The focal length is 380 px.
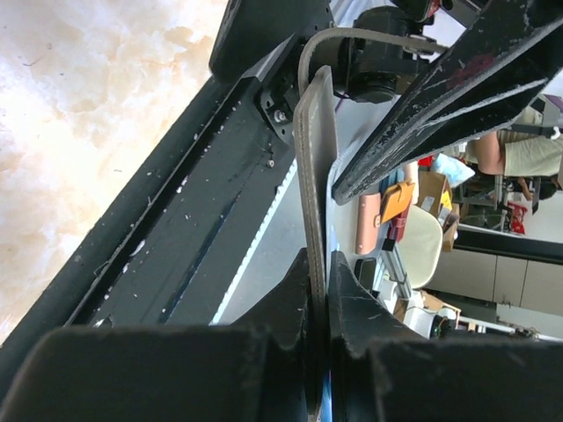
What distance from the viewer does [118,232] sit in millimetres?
298

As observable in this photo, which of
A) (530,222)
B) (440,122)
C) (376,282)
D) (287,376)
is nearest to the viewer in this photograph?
(287,376)

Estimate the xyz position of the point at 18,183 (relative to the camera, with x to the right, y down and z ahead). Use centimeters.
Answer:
(-15.2, -1.6, 23.7)

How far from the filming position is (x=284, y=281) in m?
0.11

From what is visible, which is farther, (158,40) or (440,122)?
(158,40)

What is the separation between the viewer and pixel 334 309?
0.09 metres

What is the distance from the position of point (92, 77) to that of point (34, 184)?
78 millimetres

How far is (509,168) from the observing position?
4.842ft

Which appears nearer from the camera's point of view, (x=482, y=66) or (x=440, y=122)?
(x=482, y=66)

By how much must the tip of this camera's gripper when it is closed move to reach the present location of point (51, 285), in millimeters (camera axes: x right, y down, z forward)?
(-164, 29, 112)

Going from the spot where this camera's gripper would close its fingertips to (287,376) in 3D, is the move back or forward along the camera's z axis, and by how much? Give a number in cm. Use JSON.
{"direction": "back", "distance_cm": 9.9}

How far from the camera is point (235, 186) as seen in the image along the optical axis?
0.39m

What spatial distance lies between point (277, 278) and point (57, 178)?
27.9cm

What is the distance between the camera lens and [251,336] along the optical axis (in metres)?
0.03

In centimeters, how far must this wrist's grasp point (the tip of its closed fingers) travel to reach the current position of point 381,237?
66.7

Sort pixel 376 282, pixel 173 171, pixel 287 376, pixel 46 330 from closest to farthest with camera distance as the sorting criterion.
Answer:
pixel 287 376
pixel 46 330
pixel 173 171
pixel 376 282

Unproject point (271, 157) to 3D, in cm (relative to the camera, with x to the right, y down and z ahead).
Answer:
(-1.0, -5.9, 42.8)

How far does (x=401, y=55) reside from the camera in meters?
0.36

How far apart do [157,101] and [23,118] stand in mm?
95

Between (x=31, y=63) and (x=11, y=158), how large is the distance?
2.21 inches

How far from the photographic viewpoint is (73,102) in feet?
0.84

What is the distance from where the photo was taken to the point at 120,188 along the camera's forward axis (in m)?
0.29

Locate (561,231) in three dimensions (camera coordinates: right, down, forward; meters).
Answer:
(3.778, 0.279, 4.722)

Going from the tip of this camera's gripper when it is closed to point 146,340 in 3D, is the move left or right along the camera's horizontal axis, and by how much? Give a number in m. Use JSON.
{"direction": "left", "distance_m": 0.028}

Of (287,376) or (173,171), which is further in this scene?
(173,171)

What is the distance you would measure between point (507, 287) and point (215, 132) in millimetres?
4829
